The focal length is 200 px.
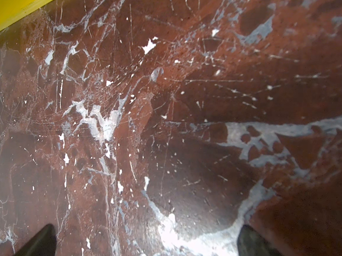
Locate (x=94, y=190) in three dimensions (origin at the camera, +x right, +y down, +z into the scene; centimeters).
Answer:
(-7.3, 5.5, 18.2)

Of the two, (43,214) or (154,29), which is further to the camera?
(43,214)

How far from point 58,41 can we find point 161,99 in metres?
0.166

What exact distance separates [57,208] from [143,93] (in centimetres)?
16.0

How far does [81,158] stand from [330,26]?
201 mm

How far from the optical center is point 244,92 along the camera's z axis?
0.398ft

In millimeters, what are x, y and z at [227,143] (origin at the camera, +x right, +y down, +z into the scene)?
(33, 9, 125)

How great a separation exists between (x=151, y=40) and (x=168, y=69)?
1.15 inches

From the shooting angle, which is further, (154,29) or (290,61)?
(154,29)

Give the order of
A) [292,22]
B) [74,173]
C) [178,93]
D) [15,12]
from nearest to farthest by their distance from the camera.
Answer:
[292,22] < [178,93] < [74,173] < [15,12]

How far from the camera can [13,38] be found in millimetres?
287

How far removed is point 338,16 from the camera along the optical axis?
0.103m

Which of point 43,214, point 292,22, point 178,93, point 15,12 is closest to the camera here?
point 292,22

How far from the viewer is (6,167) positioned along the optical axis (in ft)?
0.929

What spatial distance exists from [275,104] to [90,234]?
18.1cm

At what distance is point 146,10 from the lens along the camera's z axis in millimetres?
158

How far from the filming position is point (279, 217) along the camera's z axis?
11.2cm

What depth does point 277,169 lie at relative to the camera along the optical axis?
11.3 cm

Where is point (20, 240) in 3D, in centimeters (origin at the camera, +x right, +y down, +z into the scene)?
(-20.6, 14.5, 25.1)

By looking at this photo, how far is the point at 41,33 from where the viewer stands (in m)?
0.243

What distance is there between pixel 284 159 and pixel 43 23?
0.298 meters

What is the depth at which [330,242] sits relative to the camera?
0.103 metres
